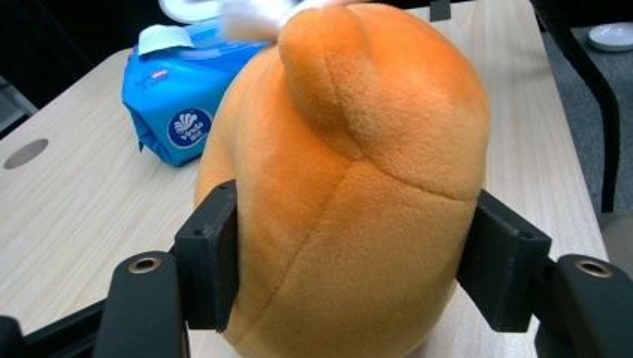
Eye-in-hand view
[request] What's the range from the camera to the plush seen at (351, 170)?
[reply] Looks like 6.4 cm.
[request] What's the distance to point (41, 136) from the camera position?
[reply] Maybe 38.8 cm.
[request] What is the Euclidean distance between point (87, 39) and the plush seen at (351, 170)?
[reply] Around 154.0 cm, point to point.
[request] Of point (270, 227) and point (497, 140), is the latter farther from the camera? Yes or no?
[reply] Yes.
